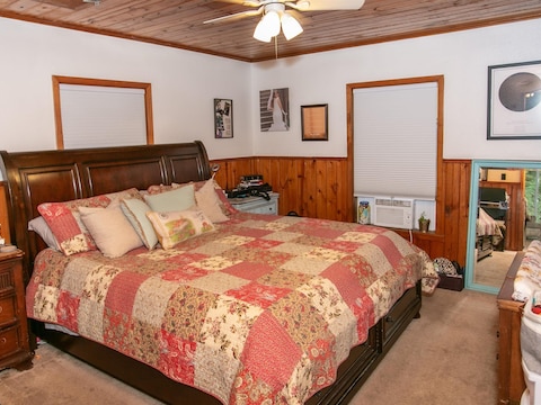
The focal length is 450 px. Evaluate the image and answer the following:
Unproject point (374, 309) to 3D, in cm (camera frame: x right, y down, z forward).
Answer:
(63, 65, 278)

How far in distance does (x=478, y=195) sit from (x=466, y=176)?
0.71 ft

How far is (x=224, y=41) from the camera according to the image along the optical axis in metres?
4.54

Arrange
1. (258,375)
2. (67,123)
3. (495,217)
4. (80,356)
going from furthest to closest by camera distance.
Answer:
(495,217) > (67,123) > (80,356) > (258,375)

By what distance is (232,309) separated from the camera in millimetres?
2140

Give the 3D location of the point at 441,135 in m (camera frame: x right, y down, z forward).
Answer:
(1.68, -0.66, 4.54)

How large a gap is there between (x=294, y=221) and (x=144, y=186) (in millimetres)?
1386

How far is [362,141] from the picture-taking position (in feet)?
16.7

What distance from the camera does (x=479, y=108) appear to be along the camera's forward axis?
433 centimetres

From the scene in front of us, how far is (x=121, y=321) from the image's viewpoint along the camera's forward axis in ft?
8.26

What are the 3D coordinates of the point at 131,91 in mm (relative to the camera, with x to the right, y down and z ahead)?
(-1331, -1060, 4256)

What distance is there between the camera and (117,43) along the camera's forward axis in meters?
4.07

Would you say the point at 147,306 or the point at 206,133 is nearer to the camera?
the point at 147,306

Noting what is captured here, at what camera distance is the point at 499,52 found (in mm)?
4169

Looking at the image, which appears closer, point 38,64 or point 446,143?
point 38,64

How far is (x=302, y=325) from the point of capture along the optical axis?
85.3 inches

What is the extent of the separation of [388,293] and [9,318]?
2.51 meters

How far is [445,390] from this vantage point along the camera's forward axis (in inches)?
109

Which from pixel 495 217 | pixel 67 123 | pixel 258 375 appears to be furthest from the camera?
pixel 495 217

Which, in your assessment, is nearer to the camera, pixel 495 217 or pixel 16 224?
pixel 16 224

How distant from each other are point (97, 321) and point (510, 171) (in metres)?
3.77

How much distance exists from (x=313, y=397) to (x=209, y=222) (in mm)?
1737

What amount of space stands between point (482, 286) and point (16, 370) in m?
4.09
